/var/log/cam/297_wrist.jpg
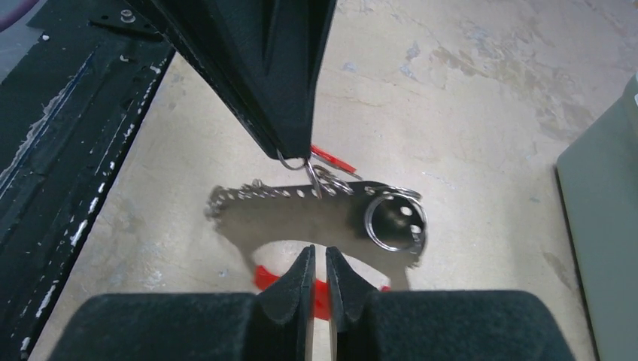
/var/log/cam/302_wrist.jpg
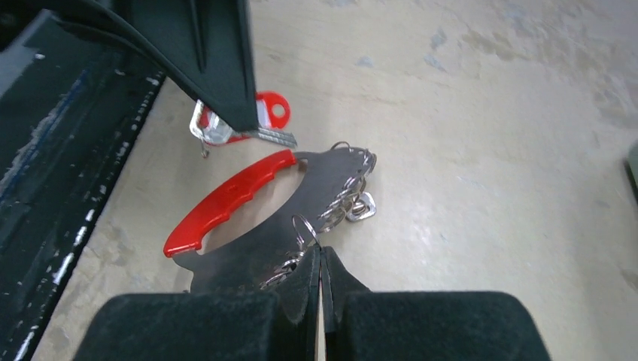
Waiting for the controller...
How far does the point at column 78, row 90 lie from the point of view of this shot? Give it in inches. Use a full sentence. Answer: By my estimate, the point at column 78, row 90 is 10.6 in from the camera.
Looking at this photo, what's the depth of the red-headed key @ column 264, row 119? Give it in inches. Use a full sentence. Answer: In this image, the depth of the red-headed key @ column 264, row 119 is roughly 6.6 in.
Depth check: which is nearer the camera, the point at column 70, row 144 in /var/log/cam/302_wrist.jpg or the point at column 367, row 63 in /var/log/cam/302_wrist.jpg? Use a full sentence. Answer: Between the point at column 70, row 144 in /var/log/cam/302_wrist.jpg and the point at column 367, row 63 in /var/log/cam/302_wrist.jpg, the one closer to the camera is the point at column 70, row 144 in /var/log/cam/302_wrist.jpg.
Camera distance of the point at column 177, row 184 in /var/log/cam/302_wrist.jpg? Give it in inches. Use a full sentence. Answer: The range from the camera to the point at column 177, row 184 in /var/log/cam/302_wrist.jpg is 9.3 in.
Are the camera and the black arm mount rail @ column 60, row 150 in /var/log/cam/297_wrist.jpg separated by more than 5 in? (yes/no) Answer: yes
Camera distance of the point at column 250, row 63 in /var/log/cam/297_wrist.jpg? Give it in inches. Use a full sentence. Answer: The range from the camera to the point at column 250, row 63 in /var/log/cam/297_wrist.jpg is 4.2 in.
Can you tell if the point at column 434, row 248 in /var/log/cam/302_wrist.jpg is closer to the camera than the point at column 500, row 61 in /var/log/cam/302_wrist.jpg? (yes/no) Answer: yes
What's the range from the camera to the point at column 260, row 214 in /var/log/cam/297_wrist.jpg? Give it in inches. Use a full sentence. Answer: The camera's distance to the point at column 260, row 214 in /var/log/cam/297_wrist.jpg comes out to 10.1 in.
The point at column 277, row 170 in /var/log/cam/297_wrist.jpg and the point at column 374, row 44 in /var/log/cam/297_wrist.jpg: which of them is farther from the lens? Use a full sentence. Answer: Between the point at column 374, row 44 in /var/log/cam/297_wrist.jpg and the point at column 277, row 170 in /var/log/cam/297_wrist.jpg, the one that lies farther from the camera is the point at column 374, row 44 in /var/log/cam/297_wrist.jpg.
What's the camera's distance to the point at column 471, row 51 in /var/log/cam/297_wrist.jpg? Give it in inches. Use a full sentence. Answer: Seen from the camera, the point at column 471, row 51 in /var/log/cam/297_wrist.jpg lies at a depth of 16.5 in.
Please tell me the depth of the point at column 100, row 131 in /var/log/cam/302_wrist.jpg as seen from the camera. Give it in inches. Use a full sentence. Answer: Along the camera's viewing axis, the point at column 100, row 131 in /var/log/cam/302_wrist.jpg is 9.9 in out.
